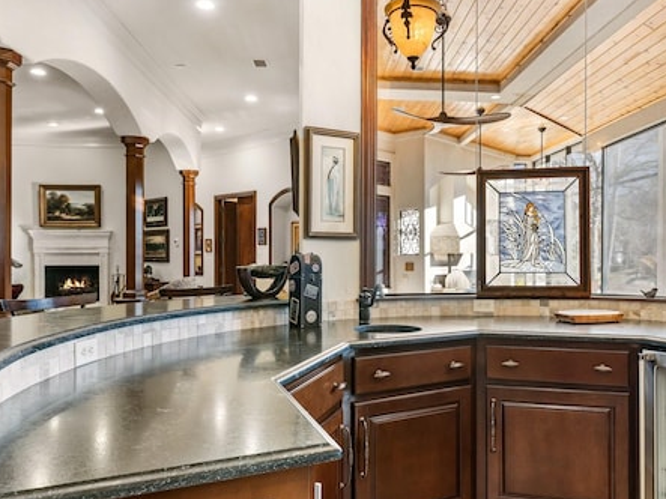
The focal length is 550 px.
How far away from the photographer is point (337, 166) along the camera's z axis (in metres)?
2.97

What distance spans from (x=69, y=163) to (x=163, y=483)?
32.6ft

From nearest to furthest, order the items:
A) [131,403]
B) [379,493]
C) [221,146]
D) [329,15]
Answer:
[131,403] → [379,493] → [329,15] → [221,146]

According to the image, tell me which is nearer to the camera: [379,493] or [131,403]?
[131,403]

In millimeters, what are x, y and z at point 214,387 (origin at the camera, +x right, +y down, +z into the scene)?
(-306, 358, 1461)

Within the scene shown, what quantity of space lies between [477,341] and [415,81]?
74.6 inches

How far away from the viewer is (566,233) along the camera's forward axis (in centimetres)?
302

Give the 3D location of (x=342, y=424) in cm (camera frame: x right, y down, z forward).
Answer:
(4, 68, 215)

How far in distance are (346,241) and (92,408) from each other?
6.20 feet

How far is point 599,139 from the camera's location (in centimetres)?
338

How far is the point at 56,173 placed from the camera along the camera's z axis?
9.70 metres

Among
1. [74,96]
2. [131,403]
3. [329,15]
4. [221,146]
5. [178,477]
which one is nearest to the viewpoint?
[178,477]

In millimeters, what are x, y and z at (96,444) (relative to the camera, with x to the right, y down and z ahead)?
(-420, 349, 1019)

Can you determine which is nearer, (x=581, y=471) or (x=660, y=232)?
(x=581, y=471)

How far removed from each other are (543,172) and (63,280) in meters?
8.83

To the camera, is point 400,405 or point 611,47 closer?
point 400,405

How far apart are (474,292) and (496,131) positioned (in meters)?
1.04

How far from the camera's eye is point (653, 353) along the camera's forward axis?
2.22 meters

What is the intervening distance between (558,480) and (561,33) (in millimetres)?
2759

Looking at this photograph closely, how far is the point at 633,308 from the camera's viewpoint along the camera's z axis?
9.46 feet

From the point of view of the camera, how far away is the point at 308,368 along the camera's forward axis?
5.99ft

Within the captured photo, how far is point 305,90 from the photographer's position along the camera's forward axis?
290cm

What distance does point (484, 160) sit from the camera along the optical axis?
3311mm
